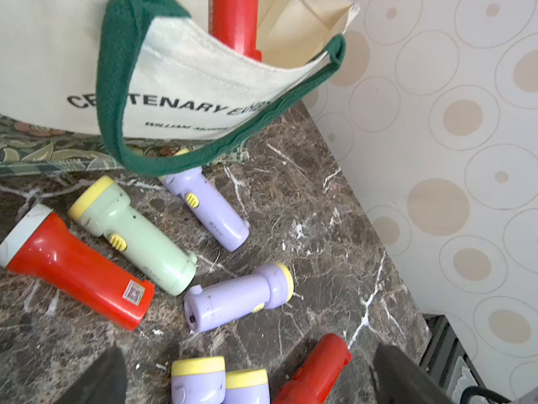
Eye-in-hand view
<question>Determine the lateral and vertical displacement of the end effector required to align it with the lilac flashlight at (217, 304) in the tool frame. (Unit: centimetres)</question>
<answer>left: 3.0 centimetres, down: 14.0 centimetres</answer>
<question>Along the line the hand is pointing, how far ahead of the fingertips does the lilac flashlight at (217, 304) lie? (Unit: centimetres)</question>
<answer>15.7 centimetres</answer>
